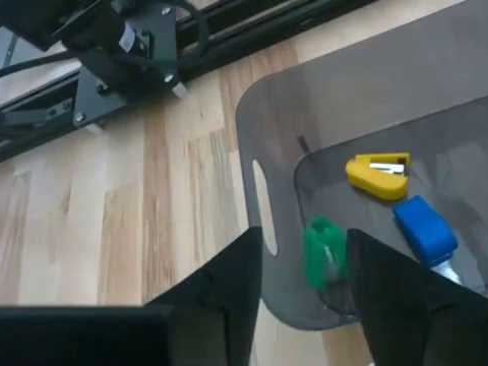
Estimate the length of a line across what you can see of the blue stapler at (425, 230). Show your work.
Physical size: about 3.9 cm
Edges: (407, 199), (444, 260)
Size in pixels = sqrt((444 - 407)^2 + (260 - 199)^2) = 71 px
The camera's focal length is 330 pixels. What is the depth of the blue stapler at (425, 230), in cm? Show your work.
Distance = focal length * physical size / size in pixels = 330 * 3.9 / 71 = 18.1 cm
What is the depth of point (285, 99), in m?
0.207
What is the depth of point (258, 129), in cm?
20.6
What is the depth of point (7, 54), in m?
0.511
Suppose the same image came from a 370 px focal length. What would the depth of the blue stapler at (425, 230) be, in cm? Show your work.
Distance = focal length * physical size / size in pixels = 370 * 3.9 / 71 = 20.3 cm
